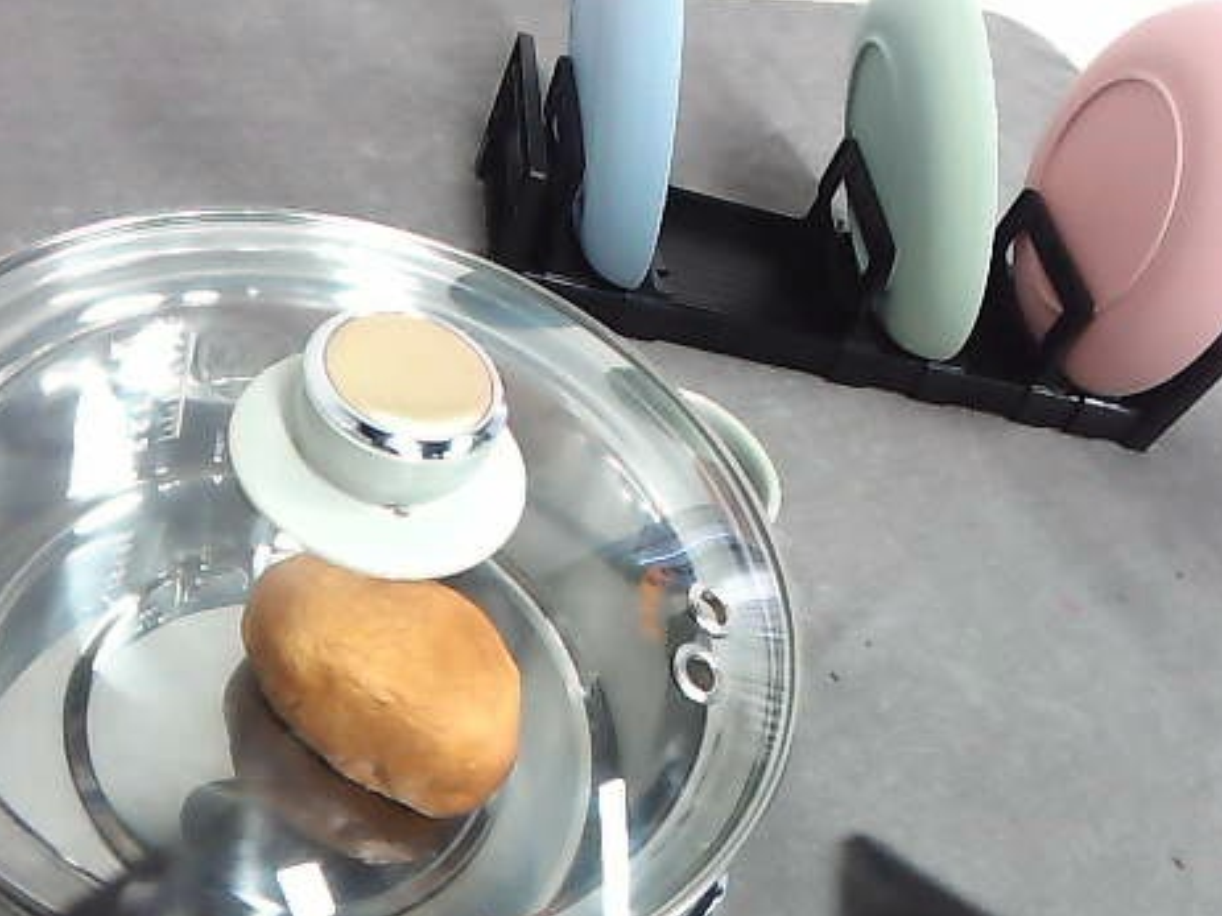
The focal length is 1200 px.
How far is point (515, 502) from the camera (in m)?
0.29
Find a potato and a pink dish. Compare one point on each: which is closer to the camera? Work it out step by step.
Potato: pixel (386, 685), depth ≈ 33.5 cm
Pink dish: pixel (1157, 196), depth ≈ 59.1 cm
Depths: 33.5 < 59.1
Closer: potato
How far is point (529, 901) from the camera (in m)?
0.37
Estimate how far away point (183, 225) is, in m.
0.35
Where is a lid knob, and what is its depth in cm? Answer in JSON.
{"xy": [405, 402], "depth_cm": 25.9}
